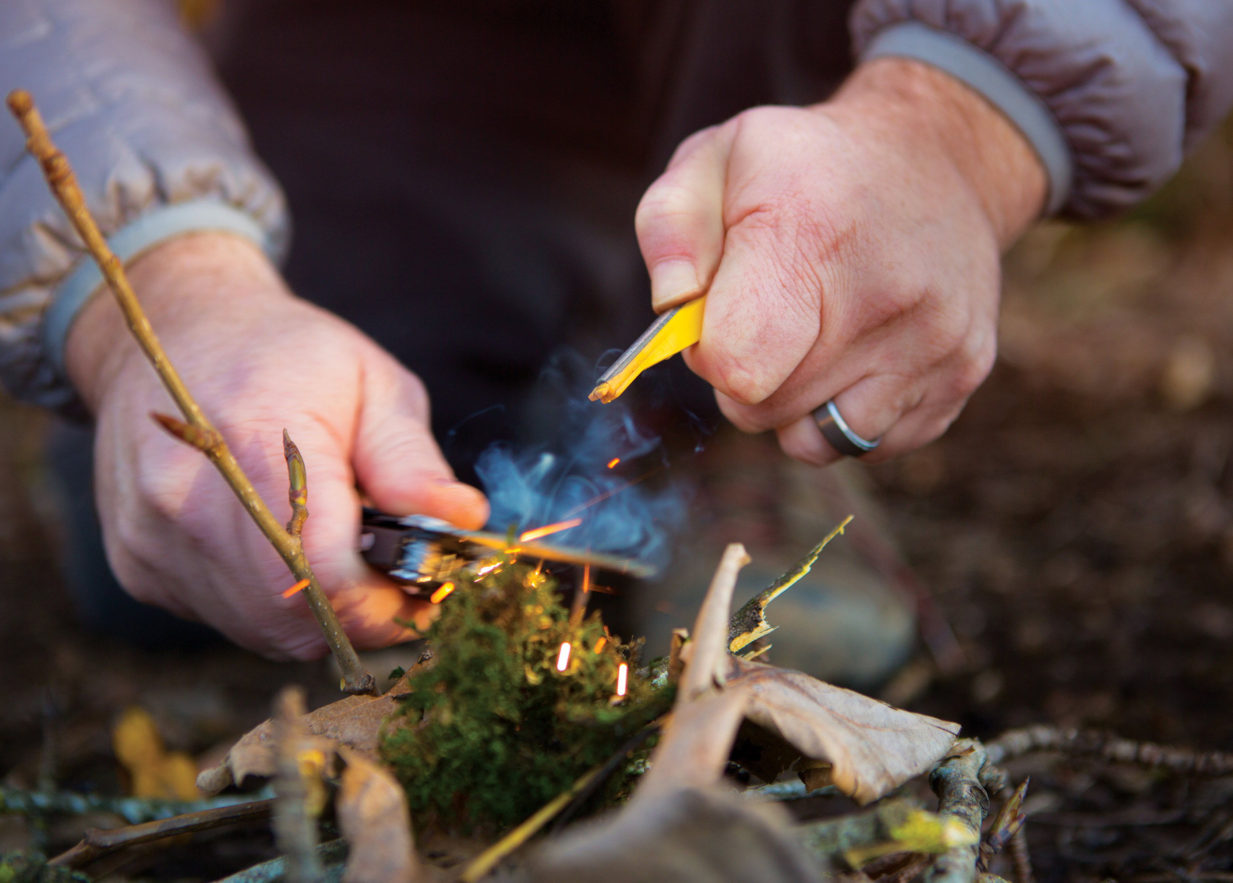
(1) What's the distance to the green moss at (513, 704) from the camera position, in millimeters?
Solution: 203 mm
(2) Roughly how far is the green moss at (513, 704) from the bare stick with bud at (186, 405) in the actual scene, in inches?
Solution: 3.9 in
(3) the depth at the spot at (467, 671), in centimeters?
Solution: 19.9 cm
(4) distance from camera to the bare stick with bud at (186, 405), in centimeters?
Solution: 22.6 cm
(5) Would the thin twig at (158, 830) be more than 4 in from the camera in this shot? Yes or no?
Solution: yes
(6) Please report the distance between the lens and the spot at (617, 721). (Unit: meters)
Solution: 0.197 m
